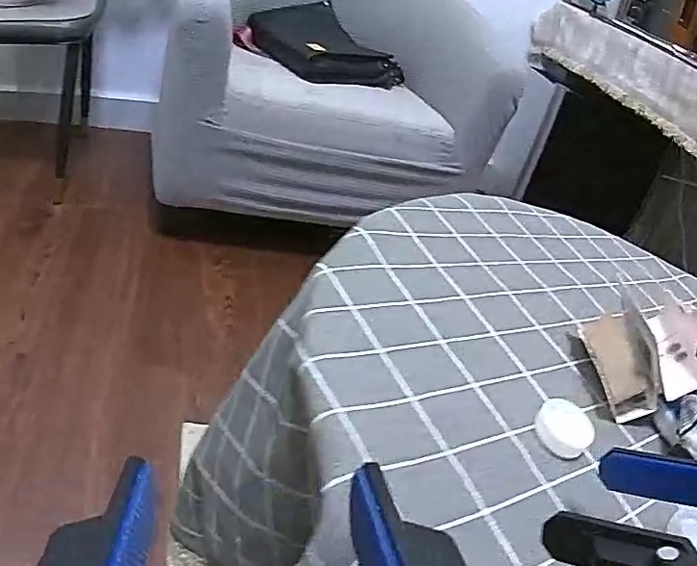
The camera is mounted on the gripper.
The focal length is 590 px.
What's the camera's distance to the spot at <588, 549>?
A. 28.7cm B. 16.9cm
B
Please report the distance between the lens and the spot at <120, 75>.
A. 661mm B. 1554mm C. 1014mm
B
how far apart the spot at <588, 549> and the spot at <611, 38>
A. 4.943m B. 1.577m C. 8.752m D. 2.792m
B
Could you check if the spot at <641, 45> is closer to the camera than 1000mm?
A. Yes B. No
B
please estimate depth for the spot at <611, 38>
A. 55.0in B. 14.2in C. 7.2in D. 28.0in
A
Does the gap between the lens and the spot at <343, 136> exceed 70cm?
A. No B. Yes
B
